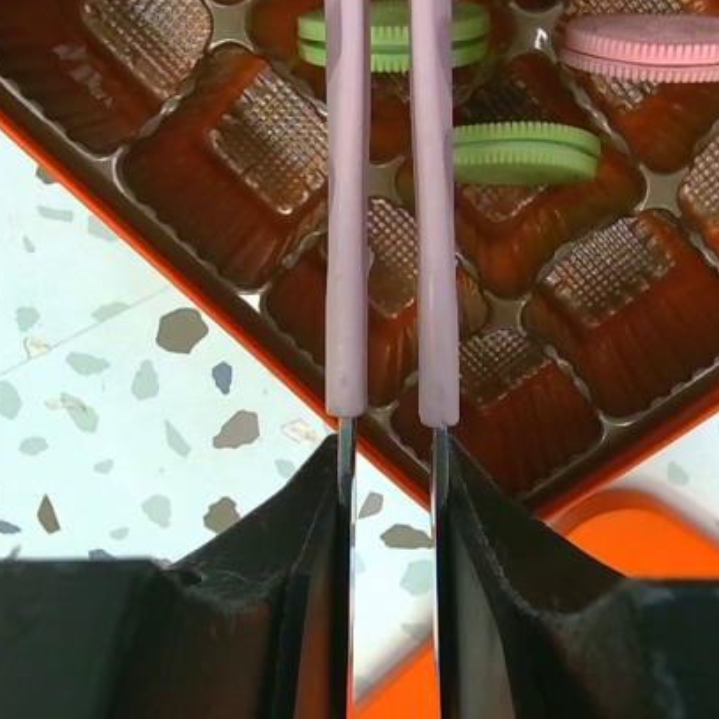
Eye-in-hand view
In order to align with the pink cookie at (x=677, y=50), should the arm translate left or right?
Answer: right
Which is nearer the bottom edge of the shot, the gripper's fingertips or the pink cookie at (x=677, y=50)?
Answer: the gripper's fingertips
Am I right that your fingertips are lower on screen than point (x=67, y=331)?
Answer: yes
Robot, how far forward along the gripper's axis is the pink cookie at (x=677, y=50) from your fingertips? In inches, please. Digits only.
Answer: 2.1
